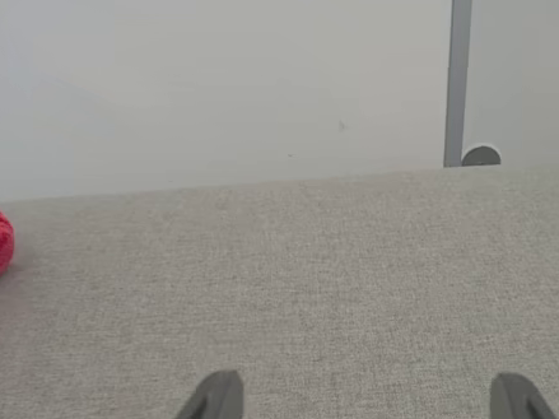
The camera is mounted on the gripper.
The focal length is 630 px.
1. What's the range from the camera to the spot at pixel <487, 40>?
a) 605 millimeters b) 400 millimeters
a)
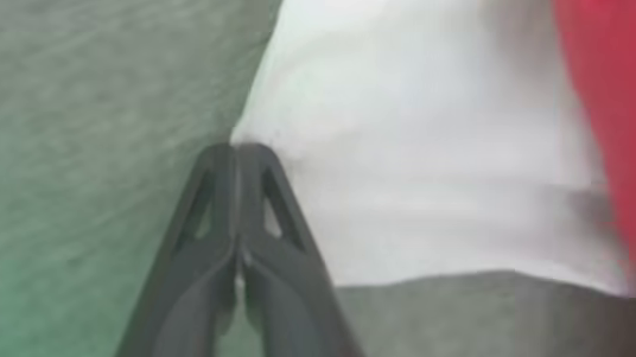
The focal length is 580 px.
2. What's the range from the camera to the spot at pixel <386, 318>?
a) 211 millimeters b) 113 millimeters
b)
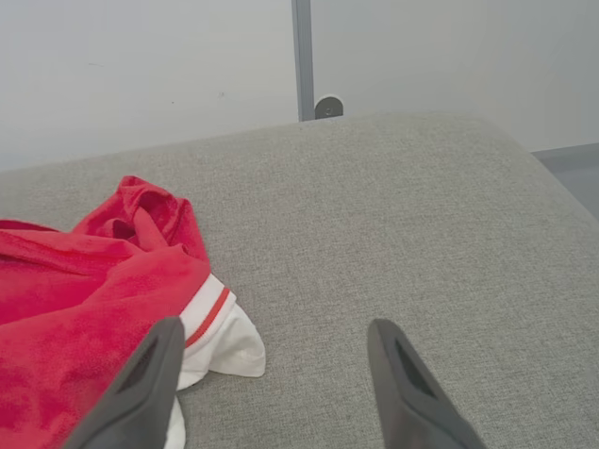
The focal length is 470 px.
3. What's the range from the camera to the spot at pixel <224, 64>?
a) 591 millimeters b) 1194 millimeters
a)
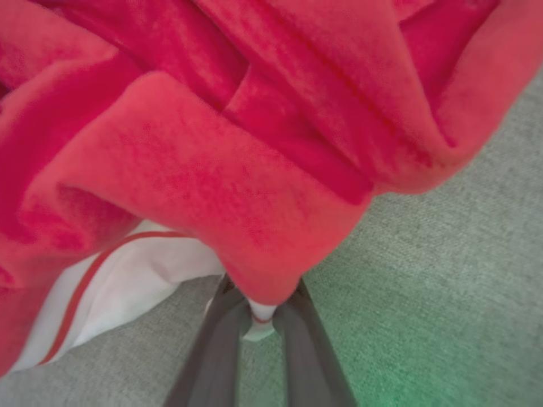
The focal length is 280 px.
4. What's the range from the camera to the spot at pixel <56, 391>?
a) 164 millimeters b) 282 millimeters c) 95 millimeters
c)
